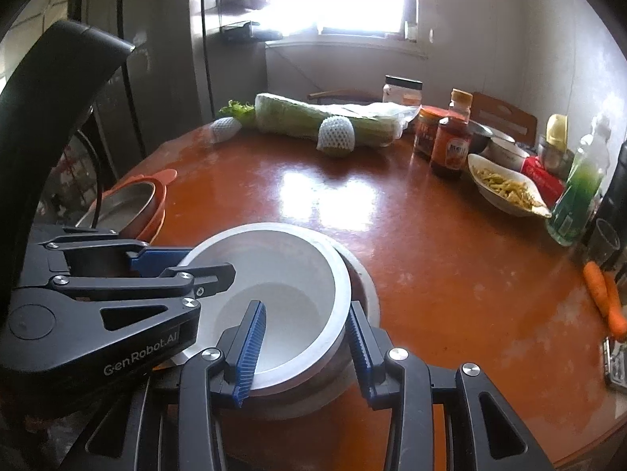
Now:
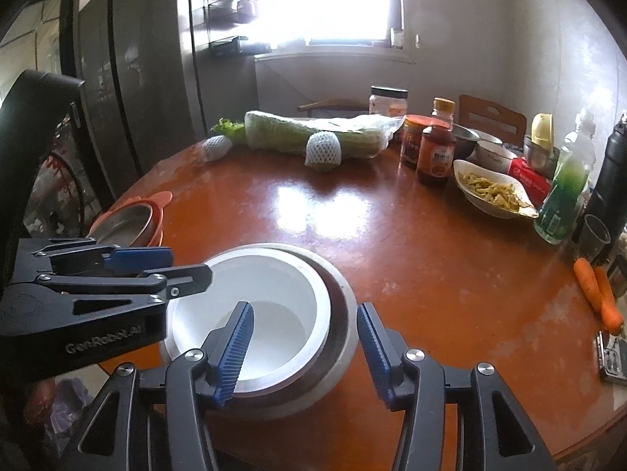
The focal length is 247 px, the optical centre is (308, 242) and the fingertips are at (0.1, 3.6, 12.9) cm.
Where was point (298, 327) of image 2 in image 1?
[312, 315]
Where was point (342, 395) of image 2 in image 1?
[354, 392]
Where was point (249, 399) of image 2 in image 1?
[265, 397]
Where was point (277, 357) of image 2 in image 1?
[287, 349]
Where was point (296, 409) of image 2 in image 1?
[310, 408]
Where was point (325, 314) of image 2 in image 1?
[344, 301]
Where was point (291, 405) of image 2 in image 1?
[304, 404]
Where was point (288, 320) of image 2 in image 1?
[300, 310]
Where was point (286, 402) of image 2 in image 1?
[299, 401]
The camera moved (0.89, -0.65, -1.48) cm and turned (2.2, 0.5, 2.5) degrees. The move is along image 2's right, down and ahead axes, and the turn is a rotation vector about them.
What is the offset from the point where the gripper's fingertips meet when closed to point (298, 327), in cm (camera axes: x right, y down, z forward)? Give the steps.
Match in image 1: (312, 315)
Lens distortion: too large to triangulate
Depth by eye: about 17.1 cm
Right of the camera: about -0.7 cm
Down from the camera: about 6.1 cm
Offset = (right, down, depth) - fingertips = (-0.7, 6.1, 17.1) - (0.1, 3.6, 12.9) = (-0.8, 2.5, 4.2) cm
Is that point where the fingertips would close? no
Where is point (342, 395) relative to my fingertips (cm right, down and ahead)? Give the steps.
Match in image 1: (354, 392)
Lens distortion: too large to triangulate
Depth by eye: about 15.5 cm
Right of the camera: about 2.5 cm
Down from the camera: about 11.2 cm
Offset = (right, down, depth) - fingertips = (2.5, 11.2, 15.5) - (0.1, 3.6, 12.9) = (2.4, 7.6, 2.6) cm
Is that point where the fingertips would close? no
